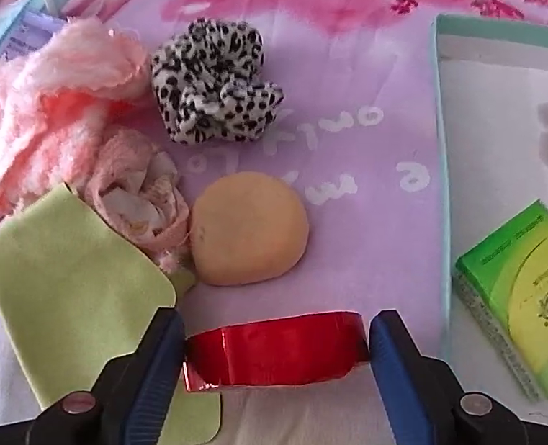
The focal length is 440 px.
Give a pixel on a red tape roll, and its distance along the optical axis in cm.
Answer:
(276, 353), 11.2 cm

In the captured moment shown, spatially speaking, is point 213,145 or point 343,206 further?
point 213,145

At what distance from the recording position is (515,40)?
0.655ft

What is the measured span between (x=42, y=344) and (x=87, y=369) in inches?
0.90

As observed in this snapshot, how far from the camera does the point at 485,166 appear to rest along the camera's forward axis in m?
0.189

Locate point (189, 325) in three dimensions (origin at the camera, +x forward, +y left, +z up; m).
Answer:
(0.178, 0.035, -0.043)

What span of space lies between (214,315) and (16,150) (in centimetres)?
11.7

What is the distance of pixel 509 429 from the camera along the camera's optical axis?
6.7 centimetres

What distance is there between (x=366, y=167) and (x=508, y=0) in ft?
0.562

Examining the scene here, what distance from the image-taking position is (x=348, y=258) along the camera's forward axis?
0.597 ft

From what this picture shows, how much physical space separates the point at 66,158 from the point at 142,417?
122mm

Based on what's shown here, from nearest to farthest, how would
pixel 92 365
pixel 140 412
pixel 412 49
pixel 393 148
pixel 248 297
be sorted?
pixel 140 412 < pixel 92 365 < pixel 248 297 < pixel 393 148 < pixel 412 49

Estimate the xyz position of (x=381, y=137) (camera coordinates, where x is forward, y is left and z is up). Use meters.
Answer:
(0.208, -0.052, 0.041)

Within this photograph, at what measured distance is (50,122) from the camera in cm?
17.5

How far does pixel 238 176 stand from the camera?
7.47 inches

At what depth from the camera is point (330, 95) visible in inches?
8.77

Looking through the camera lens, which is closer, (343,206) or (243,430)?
(243,430)

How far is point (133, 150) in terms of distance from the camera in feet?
0.593

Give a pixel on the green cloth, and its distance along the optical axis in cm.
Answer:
(78, 292), 16.0 cm
